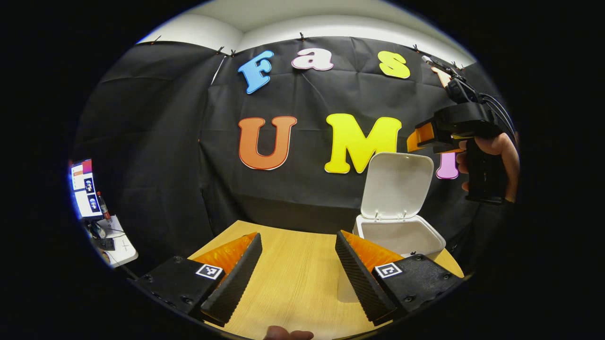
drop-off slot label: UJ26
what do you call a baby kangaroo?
A joey
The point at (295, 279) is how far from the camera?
36.9 cm.
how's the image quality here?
Fairly clear, with strong fisheye distortion and black edges
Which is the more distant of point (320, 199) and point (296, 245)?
Point (320, 199).
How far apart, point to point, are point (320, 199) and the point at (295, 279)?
39.7 cm.
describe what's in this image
A fisheye view past two black and orange gripper fingers shows a light wooden table with an open white bin, a black backdrop with colourful letters behind it, and a hand holding another device on the right.
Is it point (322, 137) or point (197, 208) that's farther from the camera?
Point (197, 208).
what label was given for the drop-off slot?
The drop-off slot label is UJ26.
